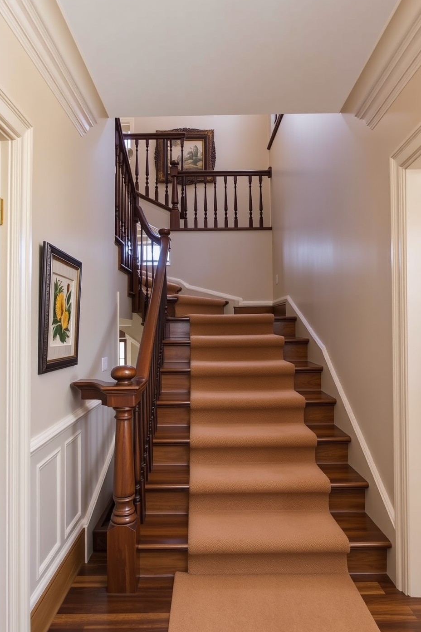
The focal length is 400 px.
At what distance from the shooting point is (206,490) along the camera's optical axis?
2.26 meters

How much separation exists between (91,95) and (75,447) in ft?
6.29

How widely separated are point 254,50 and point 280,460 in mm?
2262

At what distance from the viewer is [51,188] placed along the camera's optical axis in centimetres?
187

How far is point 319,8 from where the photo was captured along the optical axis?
5.34 feet

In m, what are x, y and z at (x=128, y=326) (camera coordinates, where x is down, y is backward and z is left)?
(0.10, -4.00, 0.82)

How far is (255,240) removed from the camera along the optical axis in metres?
5.25

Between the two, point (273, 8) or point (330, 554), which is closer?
point (273, 8)

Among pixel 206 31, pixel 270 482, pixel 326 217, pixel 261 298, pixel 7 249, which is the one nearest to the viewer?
pixel 7 249

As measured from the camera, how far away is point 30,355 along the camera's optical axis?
156 centimetres

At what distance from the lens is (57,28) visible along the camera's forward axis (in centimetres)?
167

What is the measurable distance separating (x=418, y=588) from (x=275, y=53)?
8.63 feet

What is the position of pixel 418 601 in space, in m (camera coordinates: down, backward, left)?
(1.34, -1.88, -0.98)

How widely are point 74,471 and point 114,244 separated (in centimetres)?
167

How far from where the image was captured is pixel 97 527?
2449 mm

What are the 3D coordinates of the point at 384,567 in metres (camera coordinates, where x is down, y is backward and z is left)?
(1.31, -2.08, -0.90)

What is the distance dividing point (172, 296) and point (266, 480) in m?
2.34

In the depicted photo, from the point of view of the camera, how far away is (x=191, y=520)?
2206 millimetres

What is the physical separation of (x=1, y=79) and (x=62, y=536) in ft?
6.48

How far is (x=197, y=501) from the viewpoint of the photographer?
7.55 feet

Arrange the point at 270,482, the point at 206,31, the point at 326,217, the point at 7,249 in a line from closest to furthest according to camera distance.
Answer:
the point at 7,249 < the point at 206,31 < the point at 270,482 < the point at 326,217

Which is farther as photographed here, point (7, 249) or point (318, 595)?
point (318, 595)

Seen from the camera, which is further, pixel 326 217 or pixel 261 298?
pixel 261 298
